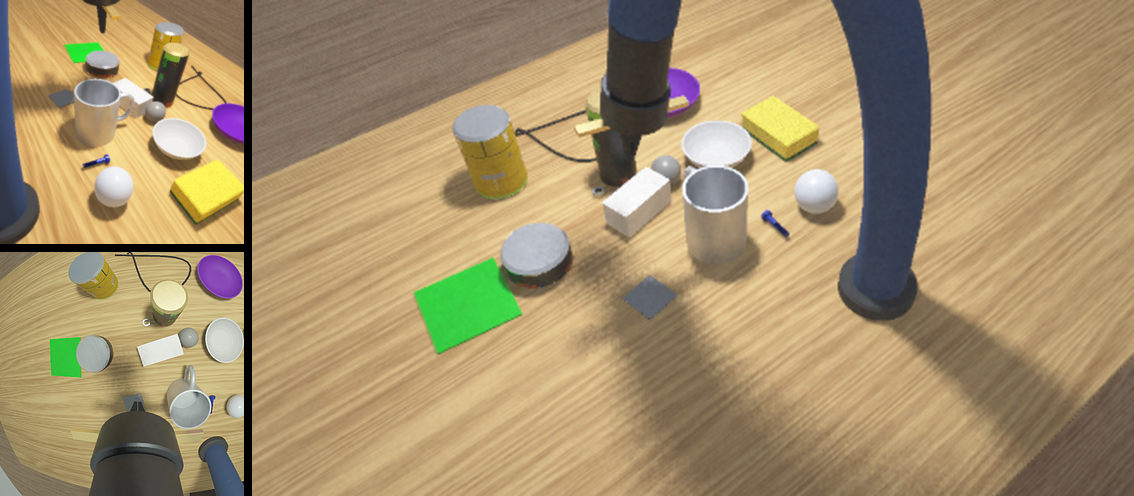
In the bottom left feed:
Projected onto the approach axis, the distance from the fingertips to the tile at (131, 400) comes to 14.7 centimetres.
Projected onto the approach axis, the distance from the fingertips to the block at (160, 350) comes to 12.1 centimetres.
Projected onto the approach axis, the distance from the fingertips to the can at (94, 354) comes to 14.1 centimetres.
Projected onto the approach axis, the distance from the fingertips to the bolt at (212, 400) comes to 11.5 centimetres.
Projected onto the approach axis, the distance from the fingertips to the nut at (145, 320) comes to 16.6 centimetres.
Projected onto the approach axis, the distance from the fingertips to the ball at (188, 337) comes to 11.5 centimetres.
